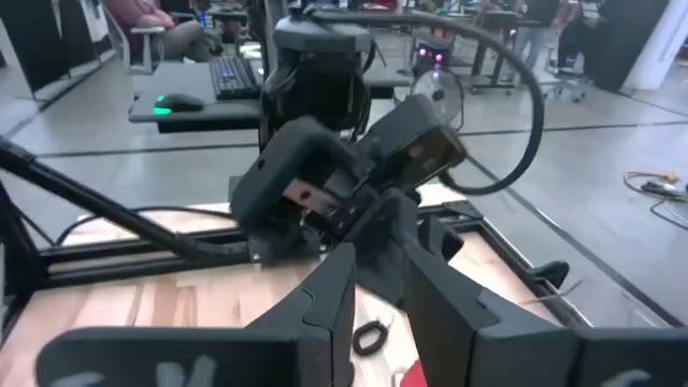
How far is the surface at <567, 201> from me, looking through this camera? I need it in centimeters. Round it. 249 centimeters
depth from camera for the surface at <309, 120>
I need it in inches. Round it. 7 inches
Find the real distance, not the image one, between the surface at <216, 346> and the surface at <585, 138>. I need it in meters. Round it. 4.28 meters
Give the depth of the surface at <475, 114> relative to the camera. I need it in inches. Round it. 154 inches
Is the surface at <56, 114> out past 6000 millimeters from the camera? no
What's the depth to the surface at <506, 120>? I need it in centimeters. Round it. 381 centimeters
